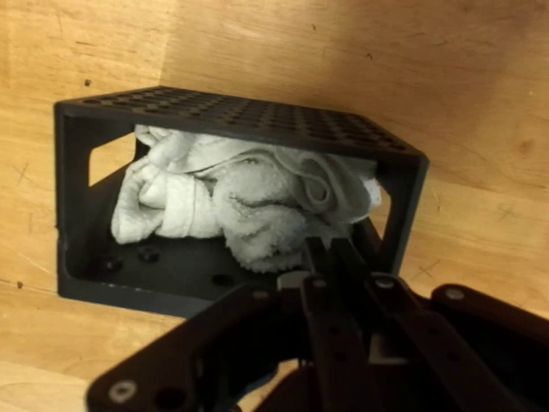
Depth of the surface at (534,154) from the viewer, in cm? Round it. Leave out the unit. 28
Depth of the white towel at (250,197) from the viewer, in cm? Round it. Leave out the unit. 21
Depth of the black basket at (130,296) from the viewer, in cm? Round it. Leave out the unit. 17
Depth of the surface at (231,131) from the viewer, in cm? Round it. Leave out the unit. 16
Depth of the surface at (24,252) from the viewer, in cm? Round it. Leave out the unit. 31
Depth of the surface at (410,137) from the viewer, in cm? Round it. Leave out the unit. 28
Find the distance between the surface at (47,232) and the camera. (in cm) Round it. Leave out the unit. 31
